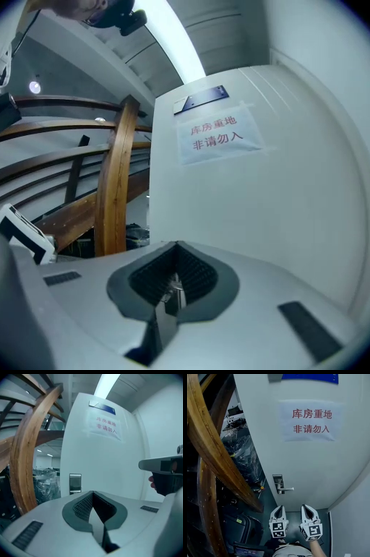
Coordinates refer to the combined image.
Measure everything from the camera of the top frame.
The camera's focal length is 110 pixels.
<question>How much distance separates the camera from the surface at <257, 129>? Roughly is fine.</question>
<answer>About 319 mm.</answer>
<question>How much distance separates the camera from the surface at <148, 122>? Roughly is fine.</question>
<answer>About 1145 mm.</answer>
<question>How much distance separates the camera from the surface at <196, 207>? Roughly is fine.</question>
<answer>About 334 mm.</answer>
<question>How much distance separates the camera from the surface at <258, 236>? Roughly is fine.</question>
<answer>About 255 mm.</answer>
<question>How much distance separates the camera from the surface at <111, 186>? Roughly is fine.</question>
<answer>About 555 mm.</answer>
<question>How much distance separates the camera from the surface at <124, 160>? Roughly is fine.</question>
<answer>About 663 mm.</answer>
